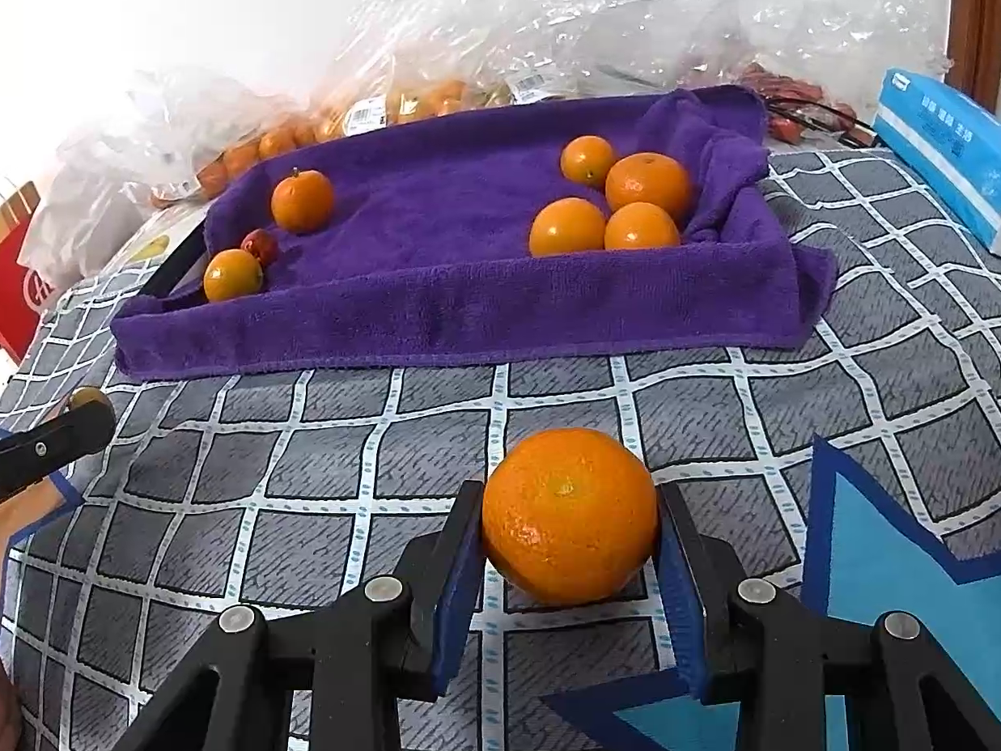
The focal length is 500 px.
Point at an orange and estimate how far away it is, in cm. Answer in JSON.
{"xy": [567, 513], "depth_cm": 9.7}
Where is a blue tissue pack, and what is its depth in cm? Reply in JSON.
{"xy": [926, 137], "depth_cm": 23.3}
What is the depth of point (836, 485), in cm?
13.1
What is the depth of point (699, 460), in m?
0.14
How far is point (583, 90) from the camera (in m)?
0.35
